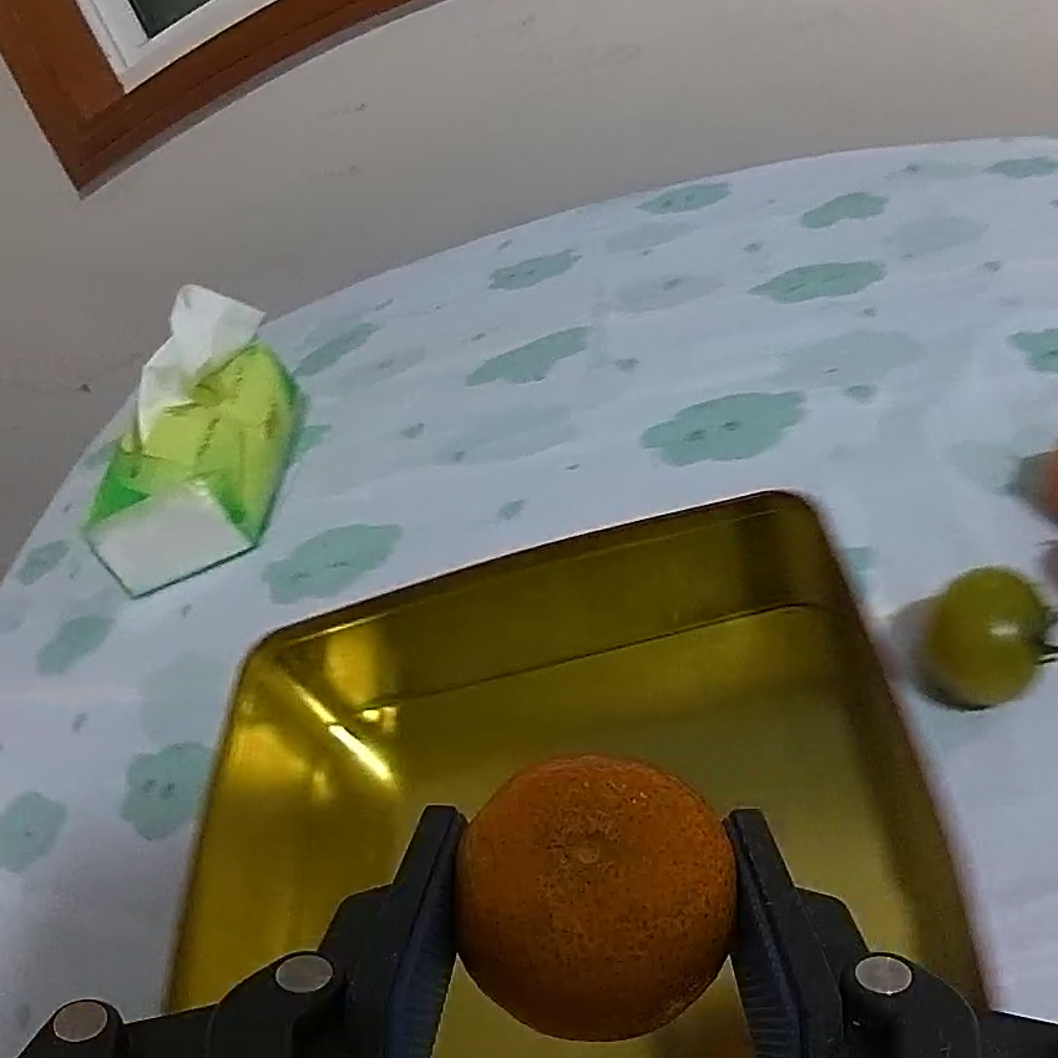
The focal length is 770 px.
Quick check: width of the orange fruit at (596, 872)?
It's about 4cm across.
